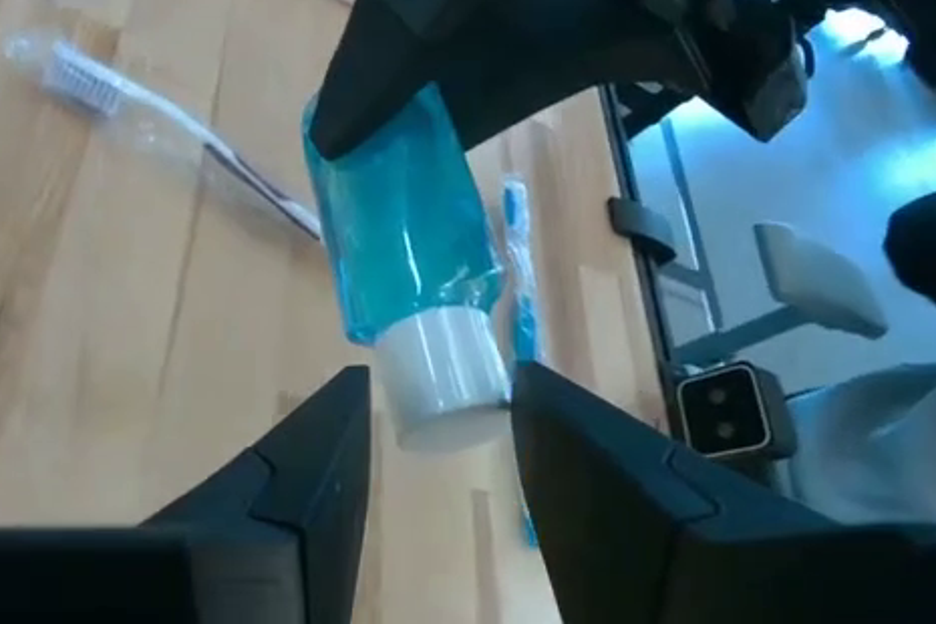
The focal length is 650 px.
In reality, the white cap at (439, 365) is 2 centimeters wide.
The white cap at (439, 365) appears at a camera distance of 10 centimeters.
